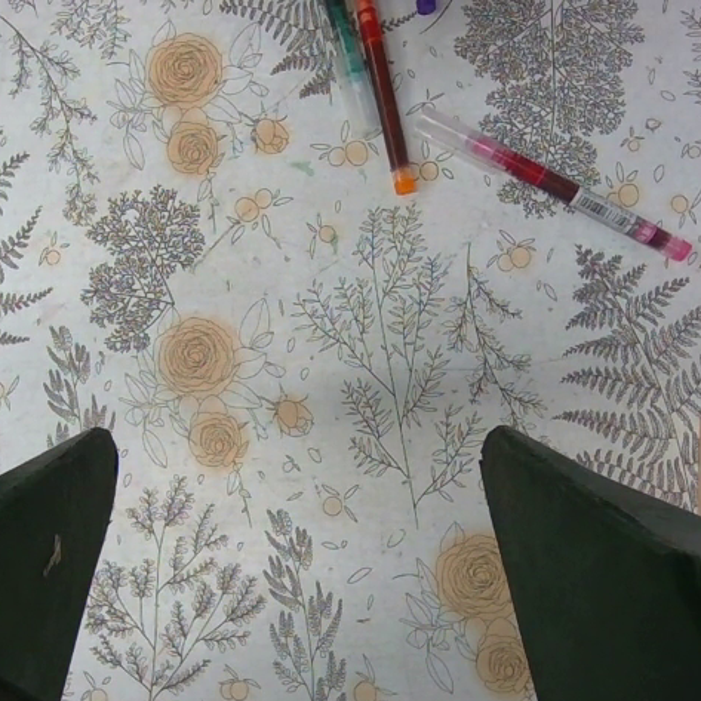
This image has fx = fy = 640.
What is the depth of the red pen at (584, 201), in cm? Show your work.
True span ≈ 14.1 cm
Edges: (419, 118), (688, 253)
Span in pixels = √((688 - 419)² + (253 - 118)²) = 301 px
Depth = focal length × true span / span in pixels = 640 × 14.1 / 301 = 30.0 cm
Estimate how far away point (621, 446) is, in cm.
30.0
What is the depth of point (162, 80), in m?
0.33
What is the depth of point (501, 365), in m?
0.31
